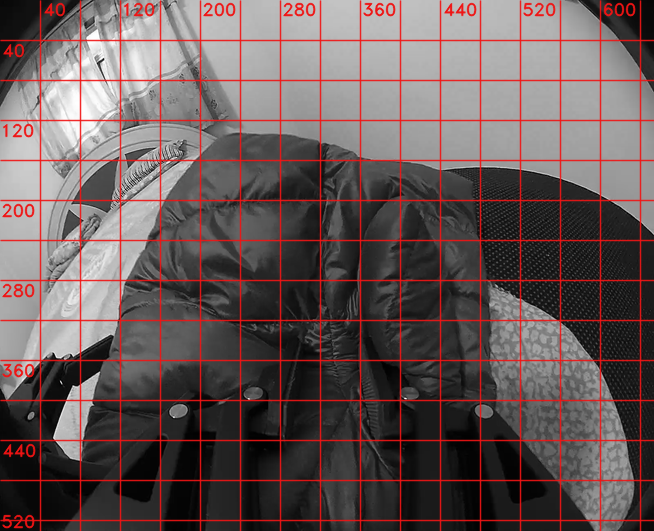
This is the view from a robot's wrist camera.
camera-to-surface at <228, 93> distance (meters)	1.39
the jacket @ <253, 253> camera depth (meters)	0.12
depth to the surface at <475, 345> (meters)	0.10
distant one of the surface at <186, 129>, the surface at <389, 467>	surface at <186, 129>
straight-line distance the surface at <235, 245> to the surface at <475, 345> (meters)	0.13
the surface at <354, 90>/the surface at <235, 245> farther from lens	surface at <354, 90>
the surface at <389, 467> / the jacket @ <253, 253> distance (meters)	0.11
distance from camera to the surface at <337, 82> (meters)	1.07
